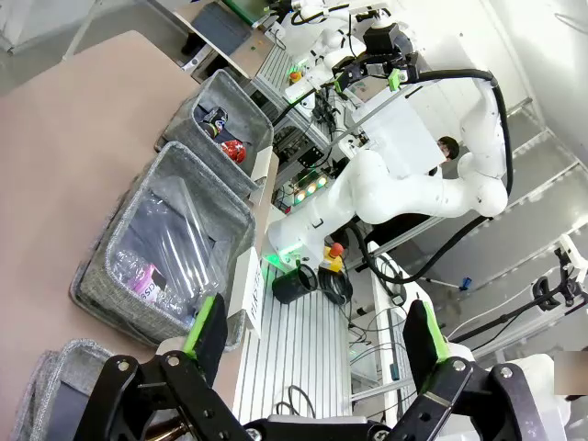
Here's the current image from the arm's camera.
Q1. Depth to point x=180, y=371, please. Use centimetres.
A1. 8.4

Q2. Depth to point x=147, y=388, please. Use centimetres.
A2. 8.4

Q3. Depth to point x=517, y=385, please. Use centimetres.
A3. 7.2

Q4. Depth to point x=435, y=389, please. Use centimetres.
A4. 7.8

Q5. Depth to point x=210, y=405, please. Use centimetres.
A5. 7.3

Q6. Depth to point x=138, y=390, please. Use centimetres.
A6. 8.3

